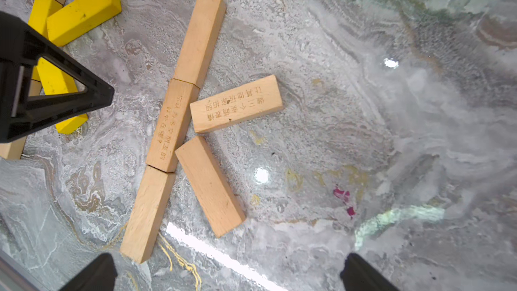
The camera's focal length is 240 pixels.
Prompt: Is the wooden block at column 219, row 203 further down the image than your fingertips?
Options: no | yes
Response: no

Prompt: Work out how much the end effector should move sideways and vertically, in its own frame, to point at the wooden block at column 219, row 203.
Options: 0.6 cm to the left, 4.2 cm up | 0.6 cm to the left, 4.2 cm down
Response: 0.6 cm to the left, 4.2 cm down

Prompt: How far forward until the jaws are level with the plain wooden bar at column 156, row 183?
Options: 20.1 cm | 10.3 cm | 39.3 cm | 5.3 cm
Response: 10.3 cm

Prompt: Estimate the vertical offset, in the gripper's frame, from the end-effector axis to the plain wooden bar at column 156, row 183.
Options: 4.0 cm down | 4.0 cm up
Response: 4.0 cm down

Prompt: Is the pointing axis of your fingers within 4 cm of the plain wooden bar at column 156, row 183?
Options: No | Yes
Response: No

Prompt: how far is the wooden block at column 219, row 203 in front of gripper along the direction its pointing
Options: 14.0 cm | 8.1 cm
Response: 8.1 cm

